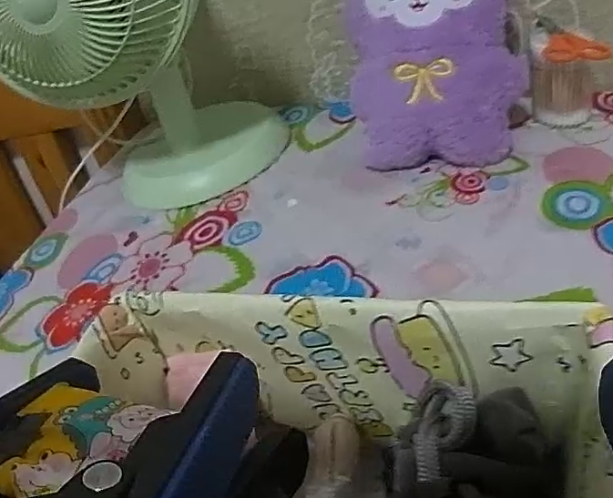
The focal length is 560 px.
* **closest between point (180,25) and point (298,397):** point (298,397)
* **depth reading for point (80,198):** 0.557 m
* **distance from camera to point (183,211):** 0.482 m
